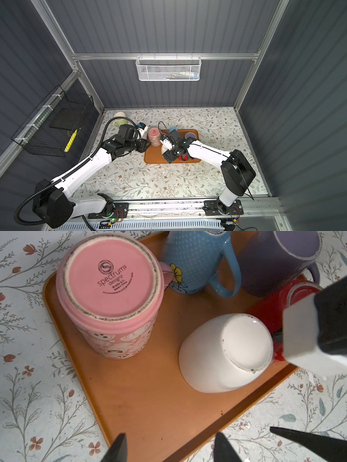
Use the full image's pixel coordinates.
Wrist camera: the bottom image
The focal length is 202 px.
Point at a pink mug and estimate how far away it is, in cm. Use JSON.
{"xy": [111, 283], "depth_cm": 16.4}
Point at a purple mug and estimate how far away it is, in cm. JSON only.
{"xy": [283, 249], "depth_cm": 24.7}
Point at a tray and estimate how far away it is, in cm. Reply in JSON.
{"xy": [146, 398], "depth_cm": 25.2}
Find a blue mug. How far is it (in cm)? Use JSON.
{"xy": [202, 240], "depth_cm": 21.7}
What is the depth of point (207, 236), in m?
0.212
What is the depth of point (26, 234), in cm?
28.2
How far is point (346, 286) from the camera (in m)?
0.085
